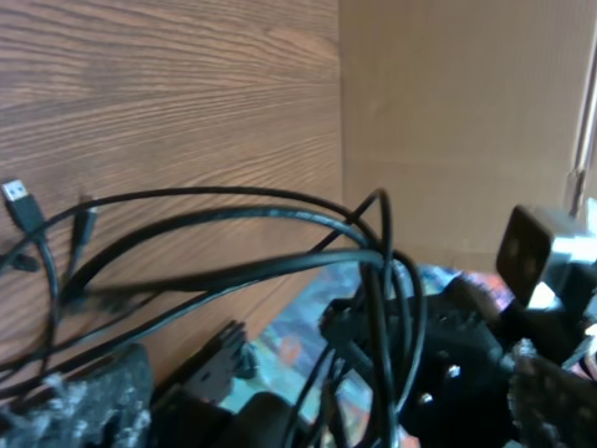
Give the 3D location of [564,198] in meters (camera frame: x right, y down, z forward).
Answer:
(0.467, -0.045, 0.664)

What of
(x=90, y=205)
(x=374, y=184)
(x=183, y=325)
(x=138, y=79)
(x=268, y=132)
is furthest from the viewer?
(x=374, y=184)

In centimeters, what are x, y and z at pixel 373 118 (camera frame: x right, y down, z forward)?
(14.8, -20.5, 78.0)

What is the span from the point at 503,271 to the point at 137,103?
0.34 m

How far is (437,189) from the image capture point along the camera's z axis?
76.5 centimetres

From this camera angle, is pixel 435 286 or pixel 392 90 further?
pixel 435 286

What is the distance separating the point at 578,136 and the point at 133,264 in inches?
26.98

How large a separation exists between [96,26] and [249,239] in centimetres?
30.7

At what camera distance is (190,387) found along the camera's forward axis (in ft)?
1.49

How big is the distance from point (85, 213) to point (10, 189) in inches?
2.27

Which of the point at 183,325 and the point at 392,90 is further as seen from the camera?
the point at 392,90

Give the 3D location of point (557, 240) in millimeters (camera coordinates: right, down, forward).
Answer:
(115, 7, 168)

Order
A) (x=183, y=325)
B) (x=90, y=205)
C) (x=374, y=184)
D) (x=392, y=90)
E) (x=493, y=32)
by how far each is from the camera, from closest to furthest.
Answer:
(x=90, y=205)
(x=183, y=325)
(x=493, y=32)
(x=392, y=90)
(x=374, y=184)

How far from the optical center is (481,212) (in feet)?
2.42

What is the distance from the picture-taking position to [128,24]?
0.37m

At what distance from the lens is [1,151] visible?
29.4cm

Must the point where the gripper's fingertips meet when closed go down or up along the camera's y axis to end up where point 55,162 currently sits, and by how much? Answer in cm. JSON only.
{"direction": "up", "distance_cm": 8.1}

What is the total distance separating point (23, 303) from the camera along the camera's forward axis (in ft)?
1.04

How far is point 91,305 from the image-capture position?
0.37 m

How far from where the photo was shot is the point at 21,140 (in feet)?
1.00

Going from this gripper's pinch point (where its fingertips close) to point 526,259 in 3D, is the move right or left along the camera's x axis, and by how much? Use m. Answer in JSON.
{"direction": "right", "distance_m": 0.103}

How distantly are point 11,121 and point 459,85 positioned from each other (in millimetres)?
643

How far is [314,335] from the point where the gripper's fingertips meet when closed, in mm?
1015

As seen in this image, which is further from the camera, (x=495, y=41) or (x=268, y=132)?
(x=495, y=41)

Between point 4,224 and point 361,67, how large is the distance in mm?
637

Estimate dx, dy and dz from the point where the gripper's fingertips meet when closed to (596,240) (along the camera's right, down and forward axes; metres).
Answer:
(0.125, -0.026, 0.073)

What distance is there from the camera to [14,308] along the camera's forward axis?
31.2cm
